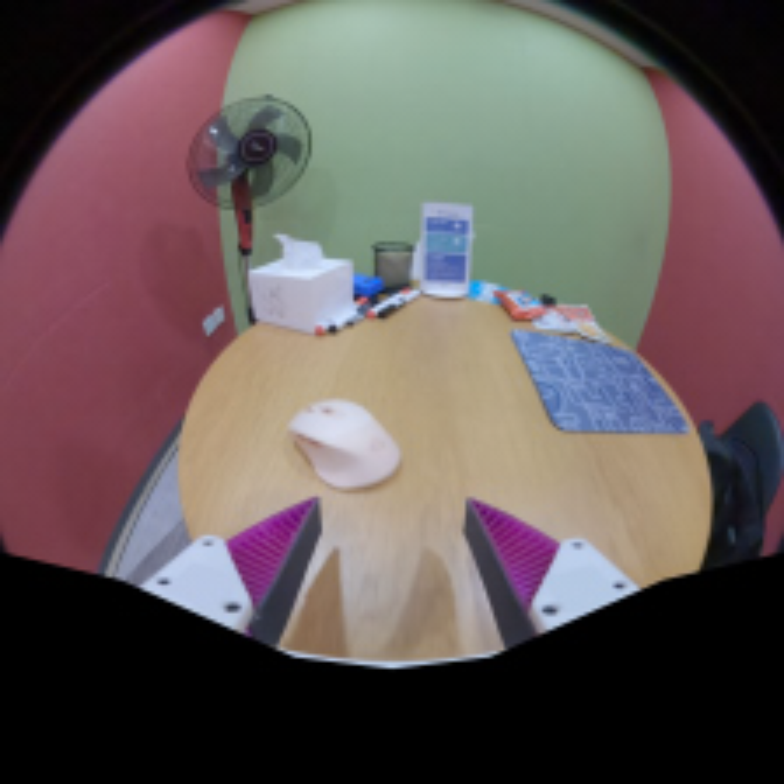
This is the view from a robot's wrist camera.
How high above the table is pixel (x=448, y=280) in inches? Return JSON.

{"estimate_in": 1.5}

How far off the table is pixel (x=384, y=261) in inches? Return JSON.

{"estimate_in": 2.9}

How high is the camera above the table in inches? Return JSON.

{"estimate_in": 8.6}

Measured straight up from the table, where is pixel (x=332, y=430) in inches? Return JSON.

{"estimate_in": 1.6}

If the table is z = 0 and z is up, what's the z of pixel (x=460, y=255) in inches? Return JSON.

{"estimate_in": 3.7}

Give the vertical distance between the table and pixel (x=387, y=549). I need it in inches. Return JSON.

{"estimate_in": 0.0}

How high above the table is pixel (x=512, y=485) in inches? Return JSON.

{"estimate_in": 0.0}

